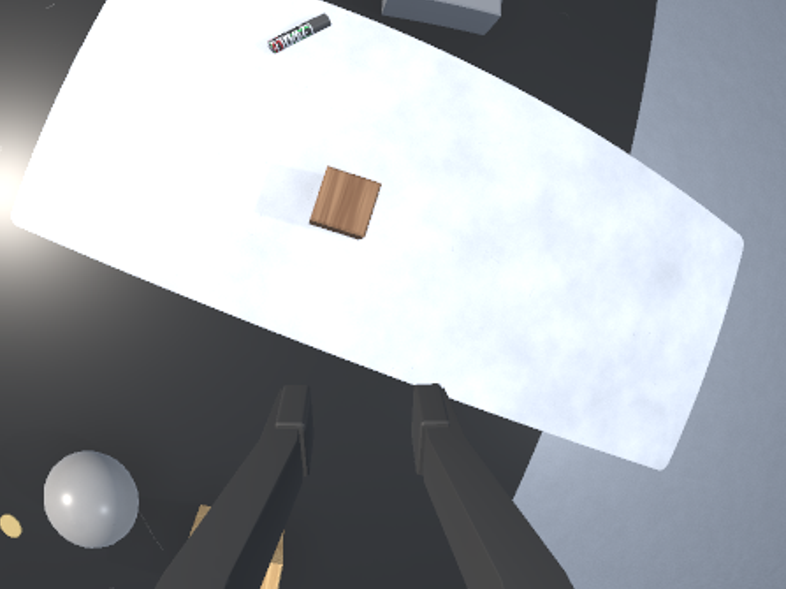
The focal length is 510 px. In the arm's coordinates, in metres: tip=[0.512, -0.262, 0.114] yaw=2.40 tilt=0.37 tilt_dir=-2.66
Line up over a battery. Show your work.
Battery: pixel (299, 34)
Going straight down, the gripper lands at: (320, 319)
Offset right in the picture ~ -0.012 m
Offset up in the picture ~ 0.192 m
Picture right, in the arm's axes = (cos(yaw), sin(yaw)) = (cos(2.40), sin(2.40)) = (-0.737, 0.675)
Picture up, in the arm's axes = (-sin(yaw), cos(yaw)) = (-0.675, -0.737)
Move = offset right * picture right + offset up * picture up = -0.012 * (-0.737, 0.675) + 0.192 * (-0.675, -0.737) = (-0.121, -0.150) m
Goal = tip + move = (0.512, -0.262) + (-0.121, -0.150) = (0.391, -0.412) m
Length of the move = sqrt((-0.121)**2 + (-0.150)**2) = 0.193 m
Lined up before moving (within 0.02 m)? 0.193 >= 0.02, so no
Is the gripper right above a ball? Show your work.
Ball: pixel (90, 500)
Going straight down, the gripper lands at: (320, 319)
Offset right in the picture ~ -0.148 m
Offset up in the picture ~ -0.100 m
Picture right, in the arm's axes = (cos(yaw), sin(yaw)) = (cos(2.40), sin(2.40)) = (-0.737, 0.675)
Picture up, in the arm's axes = (-sin(yaw), cos(yaw)) = (-0.675, -0.737)
Move = offset right * picture right + offset up * picture up = -0.148 * (-0.737, 0.675) + (-0.100) * (-0.675, -0.737) = (0.177, -0.026) m
Goal = tip + move = (0.512, -0.262) + (0.177, -0.026) = (0.689, -0.288) m
Length of the move = sqrt(0.177**2 + (-0.026)**2) = 0.179 m
Lined up (within 0.02 m)? 0.179 >= 0.02, so no
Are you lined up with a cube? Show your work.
Cube: pixel (345, 203)
Going straight down, the gripper lands at: (320, 319)
Offset right in the picture ~ 0.014 m
Offset up in the picture ~ 0.072 m
Picture right, in the arm's axes = (cos(yaw), sin(yaw)) = (cos(2.40), sin(2.40)) = (-0.737, 0.675)
Picture up, in the arm's axes = (-sin(yaw), cos(yaw)) = (-0.675, -0.737)
Move = offset right * picture right + offset up * picture up = 0.014 * (-0.737, 0.675) + 0.072 * (-0.675, -0.737) = (-0.059, -0.044) m
Goal = tip + move = (0.512, -0.262) + (-0.059, -0.044) = (0.453, -0.306) m
Length of the move = sqrt((-0.059)**2 + (-0.044)**2) = 0.074 m
Lined up (within 0.02 m)? 0.074 >= 0.02, so no
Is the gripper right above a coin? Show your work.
Coin: pixel (11, 526)
Going straight down, the gripper lands at: (320, 319)
Offset right in the picture ~ -0.258 m
Offset up in the picture ~ -0.162 m
Picture right, in the arm's axes = (cos(yaw), sin(yaw)) = (cos(2.40), sin(2.40)) = (-0.737, 0.675)
Picture up, in the arm's axes = (-sin(yaw), cos(yaw)) = (-0.675, -0.737)
Move = offset right * picture right + offset up * picture up = -0.258 * (-0.737, 0.675) + (-0.162) * (-0.675, -0.737) = (0.299, -0.055) m
Goal = tip + move = (0.512, -0.262) + (0.299, -0.055) = (0.811, -0.317) m
Length of the move = sqrt(0.299**2 + (-0.055)**2) = 0.304 m
Lined up (within 0.02 m)? 0.304 >= 0.02, so no
